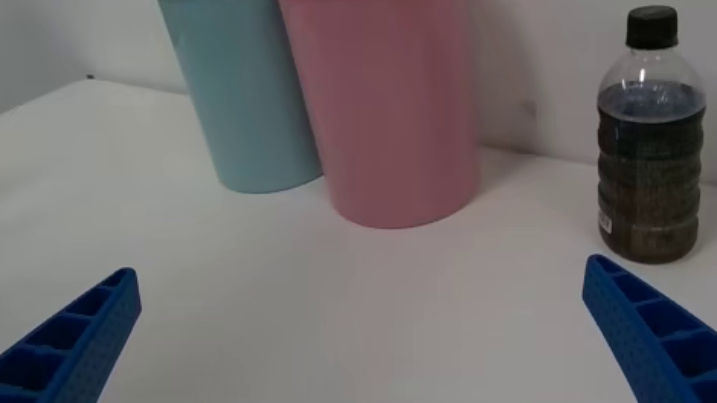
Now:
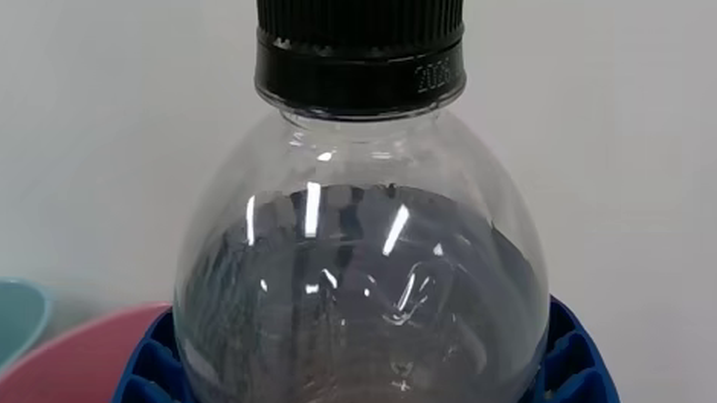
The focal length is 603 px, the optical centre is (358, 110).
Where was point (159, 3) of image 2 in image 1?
out of view
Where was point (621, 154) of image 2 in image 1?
out of view
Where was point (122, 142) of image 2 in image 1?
out of view
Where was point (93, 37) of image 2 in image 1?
out of view
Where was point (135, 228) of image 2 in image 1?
out of view
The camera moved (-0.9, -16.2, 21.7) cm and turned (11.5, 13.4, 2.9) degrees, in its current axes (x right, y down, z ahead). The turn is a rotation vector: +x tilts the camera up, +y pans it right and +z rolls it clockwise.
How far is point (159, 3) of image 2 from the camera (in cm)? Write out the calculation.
Match in image 1: out of view, so can't triangulate
Depth by eye ≈ 34.2 cm
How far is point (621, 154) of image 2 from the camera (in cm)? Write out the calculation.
Match in image 1: out of view, so can't triangulate
Depth by eye ≈ 27.7 cm
